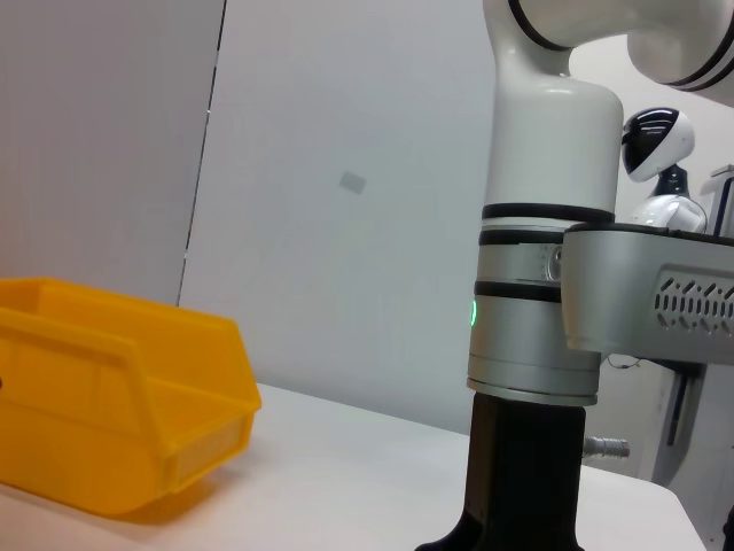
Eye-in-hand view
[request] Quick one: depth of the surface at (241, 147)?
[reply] Close to 34.5in.
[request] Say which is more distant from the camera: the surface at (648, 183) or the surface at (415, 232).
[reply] The surface at (648, 183).
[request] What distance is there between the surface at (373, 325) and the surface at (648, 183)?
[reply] Close to 65.3in.
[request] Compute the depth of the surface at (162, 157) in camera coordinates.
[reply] The depth is 31.4in.
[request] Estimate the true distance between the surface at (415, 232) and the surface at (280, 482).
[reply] I'd say 15.0in.
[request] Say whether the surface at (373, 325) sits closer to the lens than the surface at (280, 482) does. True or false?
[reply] false
